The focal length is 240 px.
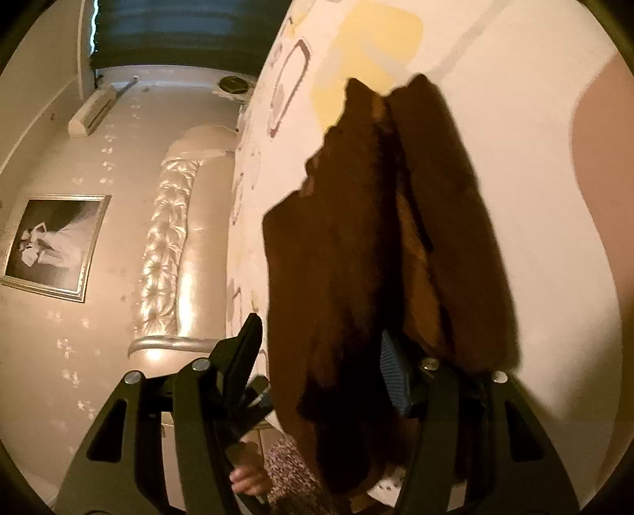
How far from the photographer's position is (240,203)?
98.1 cm

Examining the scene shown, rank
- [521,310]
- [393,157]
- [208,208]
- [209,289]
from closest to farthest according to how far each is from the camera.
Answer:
[521,310] < [393,157] < [209,289] < [208,208]

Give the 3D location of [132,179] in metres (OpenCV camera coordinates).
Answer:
(-1.457, -0.601, 1.453)

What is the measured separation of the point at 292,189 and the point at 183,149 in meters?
1.59

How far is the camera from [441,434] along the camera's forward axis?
4.5cm

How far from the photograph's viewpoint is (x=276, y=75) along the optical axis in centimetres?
62.6

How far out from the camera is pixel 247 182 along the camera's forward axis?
835 mm

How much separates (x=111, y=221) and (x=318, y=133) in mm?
1798

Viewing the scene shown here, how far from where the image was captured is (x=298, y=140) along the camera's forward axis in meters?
0.34

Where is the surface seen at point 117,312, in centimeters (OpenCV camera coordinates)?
(-124.0, 36.0, 111.3)

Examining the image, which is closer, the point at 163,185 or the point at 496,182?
the point at 496,182

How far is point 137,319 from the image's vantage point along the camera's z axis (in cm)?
100.9

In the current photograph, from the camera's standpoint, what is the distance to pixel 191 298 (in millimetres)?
1088

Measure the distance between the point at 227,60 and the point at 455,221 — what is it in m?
3.04

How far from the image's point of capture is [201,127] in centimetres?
162.7

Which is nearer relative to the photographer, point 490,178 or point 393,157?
point 490,178

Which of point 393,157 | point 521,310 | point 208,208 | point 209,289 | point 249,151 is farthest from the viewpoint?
point 208,208

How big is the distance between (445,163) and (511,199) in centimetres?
4.3

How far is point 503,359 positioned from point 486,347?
0.035 ft

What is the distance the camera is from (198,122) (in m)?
1.82

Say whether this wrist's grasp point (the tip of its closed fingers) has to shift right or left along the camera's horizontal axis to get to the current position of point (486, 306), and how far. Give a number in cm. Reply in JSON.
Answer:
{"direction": "right", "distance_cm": 7.2}

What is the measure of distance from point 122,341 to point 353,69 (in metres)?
1.65

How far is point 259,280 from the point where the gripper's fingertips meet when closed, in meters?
0.40

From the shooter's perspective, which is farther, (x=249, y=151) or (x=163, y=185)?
(x=163, y=185)

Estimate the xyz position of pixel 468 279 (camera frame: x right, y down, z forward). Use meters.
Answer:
(0.069, 0.011, 0.094)

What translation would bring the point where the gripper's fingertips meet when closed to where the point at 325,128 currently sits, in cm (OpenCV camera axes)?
(0.9, -18.4, 12.7)

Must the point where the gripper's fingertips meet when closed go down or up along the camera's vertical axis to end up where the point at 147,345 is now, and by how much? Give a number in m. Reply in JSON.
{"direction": "down", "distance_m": 0.407}
